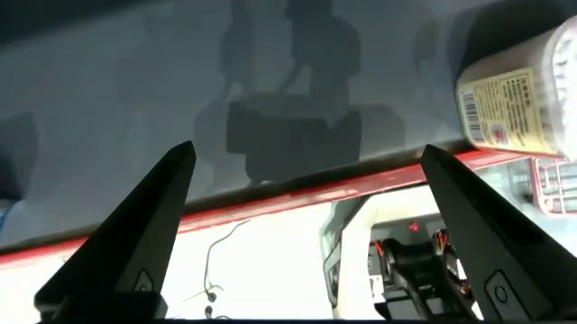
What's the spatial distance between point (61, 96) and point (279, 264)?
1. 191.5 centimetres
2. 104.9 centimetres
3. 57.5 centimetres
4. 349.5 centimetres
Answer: 2
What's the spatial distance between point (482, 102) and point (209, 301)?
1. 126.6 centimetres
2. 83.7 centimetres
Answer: 1
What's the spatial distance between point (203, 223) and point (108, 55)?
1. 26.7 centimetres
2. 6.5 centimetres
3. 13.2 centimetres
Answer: 3
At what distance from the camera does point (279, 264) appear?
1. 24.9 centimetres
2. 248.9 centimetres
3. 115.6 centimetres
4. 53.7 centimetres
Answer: 3
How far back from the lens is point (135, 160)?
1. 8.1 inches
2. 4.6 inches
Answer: 1
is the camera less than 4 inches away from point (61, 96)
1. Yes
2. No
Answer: 2
